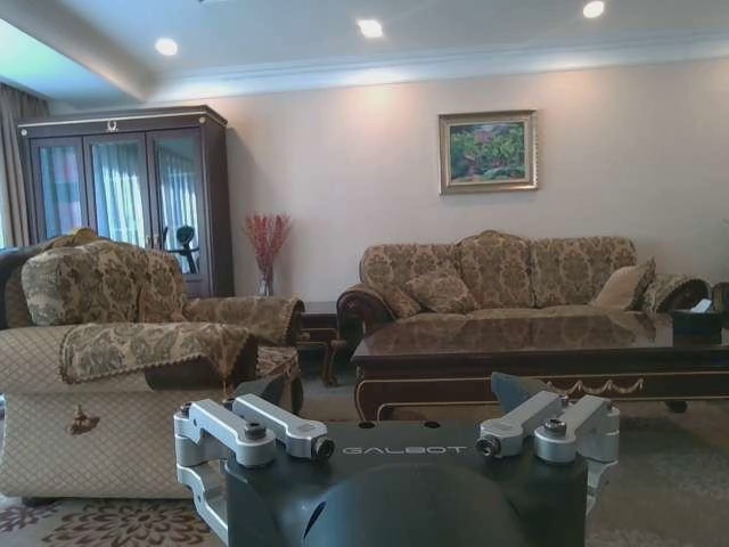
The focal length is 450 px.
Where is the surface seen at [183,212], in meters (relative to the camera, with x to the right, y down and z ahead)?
(-1.420, -0.526, 3.497)

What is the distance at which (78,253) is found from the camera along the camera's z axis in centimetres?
172.0

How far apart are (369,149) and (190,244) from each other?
5.343ft

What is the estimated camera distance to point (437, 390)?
1697mm

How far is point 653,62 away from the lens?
3503 millimetres

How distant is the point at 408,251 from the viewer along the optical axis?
11.349 feet

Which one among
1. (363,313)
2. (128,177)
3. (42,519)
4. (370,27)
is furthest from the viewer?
(128,177)

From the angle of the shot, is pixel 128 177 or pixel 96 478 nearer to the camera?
pixel 96 478

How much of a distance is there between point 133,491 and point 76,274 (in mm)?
815

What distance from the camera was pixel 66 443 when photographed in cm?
160.8

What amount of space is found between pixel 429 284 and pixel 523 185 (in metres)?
1.214

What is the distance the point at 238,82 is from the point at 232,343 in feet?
9.969

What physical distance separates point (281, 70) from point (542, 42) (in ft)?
6.934

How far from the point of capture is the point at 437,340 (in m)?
1.944

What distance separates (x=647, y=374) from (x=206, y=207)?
303.1 cm

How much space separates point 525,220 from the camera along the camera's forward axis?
3.646 meters

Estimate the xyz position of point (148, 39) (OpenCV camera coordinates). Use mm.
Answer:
(-1568, -1739, 3214)

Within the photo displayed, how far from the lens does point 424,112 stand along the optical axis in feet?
12.037

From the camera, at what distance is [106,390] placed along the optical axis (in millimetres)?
1467

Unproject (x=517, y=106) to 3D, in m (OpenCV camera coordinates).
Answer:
(1.227, -1.401, 3.607)

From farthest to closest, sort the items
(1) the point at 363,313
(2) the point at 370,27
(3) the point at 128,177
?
(3) the point at 128,177
(2) the point at 370,27
(1) the point at 363,313

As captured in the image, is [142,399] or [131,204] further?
[131,204]

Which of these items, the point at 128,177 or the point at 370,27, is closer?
the point at 370,27
